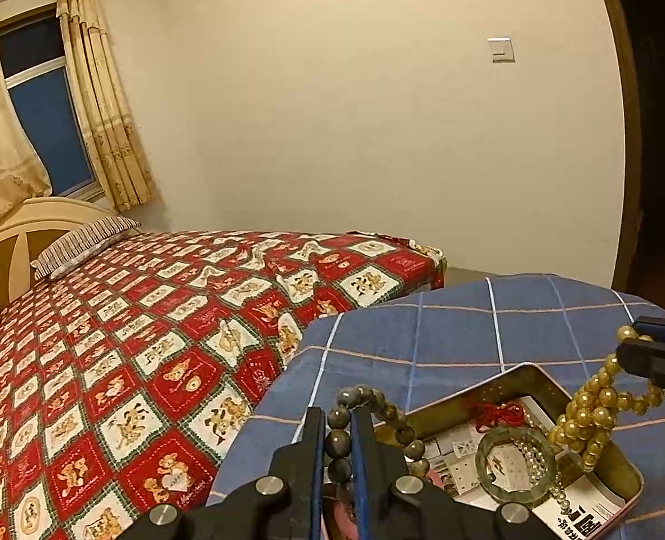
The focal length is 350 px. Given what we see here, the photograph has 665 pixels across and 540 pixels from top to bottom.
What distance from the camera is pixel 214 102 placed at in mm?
1968

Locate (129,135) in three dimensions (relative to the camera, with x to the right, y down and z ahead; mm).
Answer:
(-1267, -906, 1815)

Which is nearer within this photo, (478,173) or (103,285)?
(103,285)

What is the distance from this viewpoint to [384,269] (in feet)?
1.858

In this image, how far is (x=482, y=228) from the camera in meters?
1.386

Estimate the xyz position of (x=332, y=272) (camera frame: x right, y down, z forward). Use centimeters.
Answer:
(0.0, 0.4, 56.4)

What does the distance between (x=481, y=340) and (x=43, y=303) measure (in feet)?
5.018

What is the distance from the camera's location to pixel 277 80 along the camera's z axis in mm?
1634

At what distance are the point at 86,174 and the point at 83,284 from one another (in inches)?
44.02

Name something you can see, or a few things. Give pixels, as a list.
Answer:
- tin box (629, 481)
- green bangle (517, 467)
- dark bead bracelet (339, 438)

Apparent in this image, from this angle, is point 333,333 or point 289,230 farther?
point 289,230

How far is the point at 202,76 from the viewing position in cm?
191.8

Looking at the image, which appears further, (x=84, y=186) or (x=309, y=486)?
(x=84, y=186)

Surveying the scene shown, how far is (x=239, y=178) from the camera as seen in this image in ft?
7.154

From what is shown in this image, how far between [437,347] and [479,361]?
0.162ft

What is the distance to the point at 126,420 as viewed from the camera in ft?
1.092

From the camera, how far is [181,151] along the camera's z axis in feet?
7.242

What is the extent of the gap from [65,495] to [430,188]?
1540 mm
